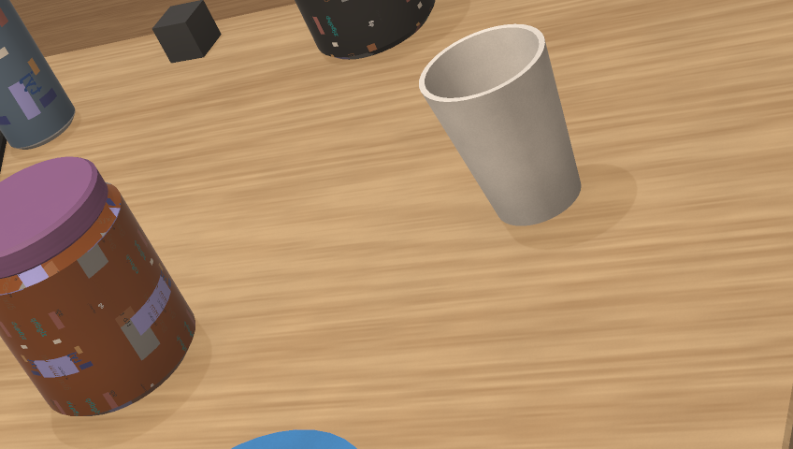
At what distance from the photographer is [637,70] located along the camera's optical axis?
2.764ft

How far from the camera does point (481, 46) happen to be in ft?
2.508

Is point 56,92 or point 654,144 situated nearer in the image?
point 654,144

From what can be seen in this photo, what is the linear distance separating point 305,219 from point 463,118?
0.163 meters

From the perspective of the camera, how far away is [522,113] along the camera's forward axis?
2.367ft

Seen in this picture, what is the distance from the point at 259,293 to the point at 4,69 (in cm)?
33.4

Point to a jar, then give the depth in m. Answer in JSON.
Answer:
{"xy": [85, 291], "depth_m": 0.736}

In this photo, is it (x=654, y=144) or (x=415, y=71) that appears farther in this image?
(x=415, y=71)

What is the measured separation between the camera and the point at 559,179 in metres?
0.752

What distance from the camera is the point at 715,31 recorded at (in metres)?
0.843

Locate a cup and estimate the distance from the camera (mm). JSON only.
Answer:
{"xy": [506, 121], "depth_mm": 721}

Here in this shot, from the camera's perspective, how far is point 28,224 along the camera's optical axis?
0.732 metres

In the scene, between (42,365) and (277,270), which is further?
(277,270)

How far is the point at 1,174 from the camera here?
106.8 cm

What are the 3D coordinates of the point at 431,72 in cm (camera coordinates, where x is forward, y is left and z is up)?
(75.4, -1.7, 7.5)

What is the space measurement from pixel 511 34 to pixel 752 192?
0.141 m

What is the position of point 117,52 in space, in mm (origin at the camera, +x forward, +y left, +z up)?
(1164, 213, 131)

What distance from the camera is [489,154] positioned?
73.5 cm

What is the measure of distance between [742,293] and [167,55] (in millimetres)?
564
